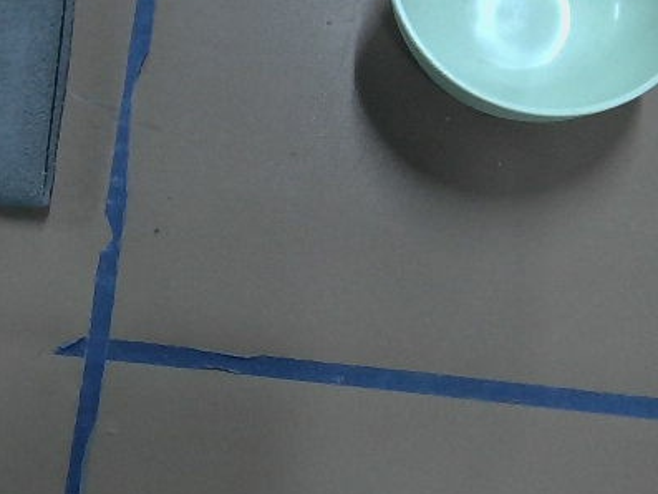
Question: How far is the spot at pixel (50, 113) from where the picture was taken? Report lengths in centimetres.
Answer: Maybe 34.7 cm.

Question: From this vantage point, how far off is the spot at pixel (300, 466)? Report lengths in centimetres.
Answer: About 34.6 cm.

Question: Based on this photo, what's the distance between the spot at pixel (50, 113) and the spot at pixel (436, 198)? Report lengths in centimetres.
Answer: approx 18.3 cm

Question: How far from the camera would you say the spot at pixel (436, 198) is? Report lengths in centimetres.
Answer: I'd estimate 36.4 cm.

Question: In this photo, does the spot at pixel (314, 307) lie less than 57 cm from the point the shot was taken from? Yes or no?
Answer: yes

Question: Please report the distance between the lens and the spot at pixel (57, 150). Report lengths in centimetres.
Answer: I'd say 36.0 cm.

